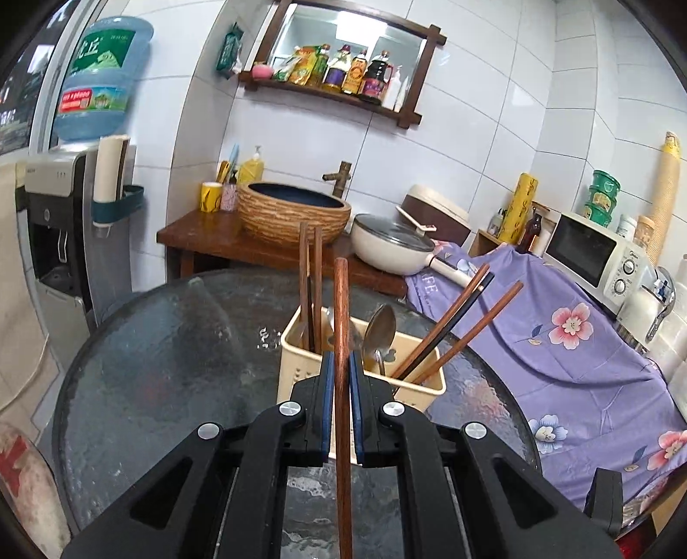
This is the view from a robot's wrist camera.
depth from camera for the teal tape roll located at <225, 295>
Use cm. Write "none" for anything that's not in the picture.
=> none
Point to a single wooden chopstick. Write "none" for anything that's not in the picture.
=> <341, 345>
